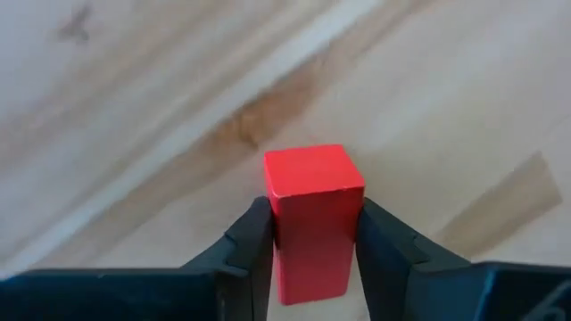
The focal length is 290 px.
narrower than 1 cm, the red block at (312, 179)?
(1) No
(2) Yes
1
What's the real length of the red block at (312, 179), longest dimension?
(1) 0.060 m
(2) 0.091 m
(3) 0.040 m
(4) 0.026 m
1
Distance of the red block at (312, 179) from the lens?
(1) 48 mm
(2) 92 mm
2
